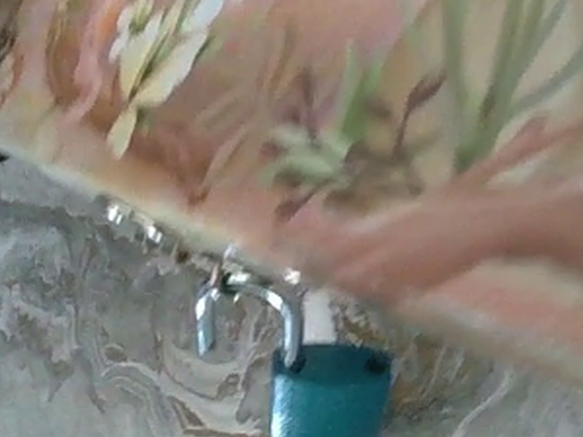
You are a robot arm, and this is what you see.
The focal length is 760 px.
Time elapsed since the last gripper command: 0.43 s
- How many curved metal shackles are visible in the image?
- One
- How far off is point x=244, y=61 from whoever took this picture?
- 10.7 cm.
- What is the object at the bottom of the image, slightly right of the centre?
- A teal padlock
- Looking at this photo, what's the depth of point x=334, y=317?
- 19.8 cm.
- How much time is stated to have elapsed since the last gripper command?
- 0.43 s
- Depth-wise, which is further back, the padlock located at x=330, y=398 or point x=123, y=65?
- The padlock located at x=330, y=398.
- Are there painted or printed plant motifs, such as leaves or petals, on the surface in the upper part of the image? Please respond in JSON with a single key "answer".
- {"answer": "yes"}
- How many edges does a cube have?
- Twelve
